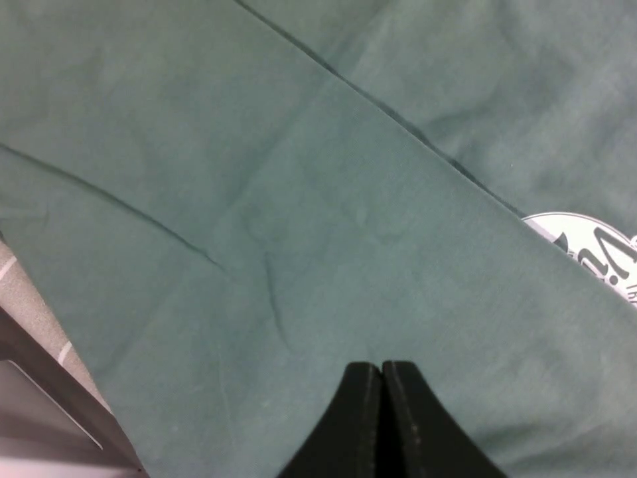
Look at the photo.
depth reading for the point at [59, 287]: 0.293 meters
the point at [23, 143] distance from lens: 0.307 meters
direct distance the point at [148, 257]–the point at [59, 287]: 0.045 meters
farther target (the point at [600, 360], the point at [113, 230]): The point at [113, 230]
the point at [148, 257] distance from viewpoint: 0.286 meters
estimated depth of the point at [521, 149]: 0.257 meters
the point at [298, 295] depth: 0.270 meters
